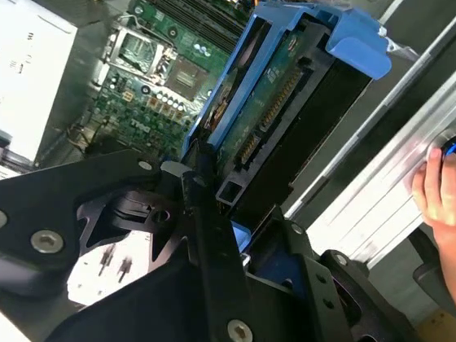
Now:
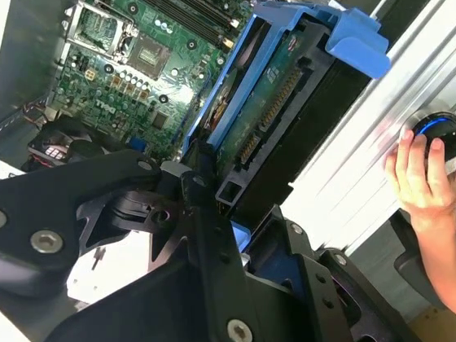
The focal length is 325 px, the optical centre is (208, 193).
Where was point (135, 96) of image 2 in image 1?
[170, 116]
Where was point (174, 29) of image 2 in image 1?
[212, 52]
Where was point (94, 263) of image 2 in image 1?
[121, 276]
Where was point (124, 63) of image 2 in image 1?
[162, 84]
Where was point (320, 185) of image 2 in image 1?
[346, 200]
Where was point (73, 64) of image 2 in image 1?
[112, 86]
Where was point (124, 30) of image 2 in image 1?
[164, 53]
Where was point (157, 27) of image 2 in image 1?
[196, 50]
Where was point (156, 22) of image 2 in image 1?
[195, 46]
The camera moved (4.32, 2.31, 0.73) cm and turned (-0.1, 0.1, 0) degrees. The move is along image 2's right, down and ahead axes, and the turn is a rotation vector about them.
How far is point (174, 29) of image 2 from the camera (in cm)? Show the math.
In image 1: (212, 52)
Lens distortion: small
With the camera's turn undone = (212, 52) rotated by (0.1, -0.1, 0) degrees = (211, 51)
Disparity in x = 211 - 174 = 37 px
Pixels from centre = 211 - 208 = 3 px
Depth = (focal length * move right - pixels from centre * move ahead) / disparity = (325 * 4.32 - 3 * 0.73) / 37 = (1404 - 2.19) / 37 = 1401.81 / 37 = 37.9 cm
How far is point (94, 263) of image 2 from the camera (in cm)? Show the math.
In image 1: (121, 276)
Lens distortion: small
With the camera's turn undone = (121, 276) rotated by (0.1, -0.1, 0) degrees = (120, 275)
Disparity in x = 120 - 94 = 26 px
Pixels from centre = 120 - 208 = -88 px
Depth = (focal length * move right - pixels from centre * move ahead) / disparity = (325 * 4.32 - (-88) * 0.73) / 26 = (1404 - (-64.24)) / 26 = 1468.24 / 26 = 56.5 cm
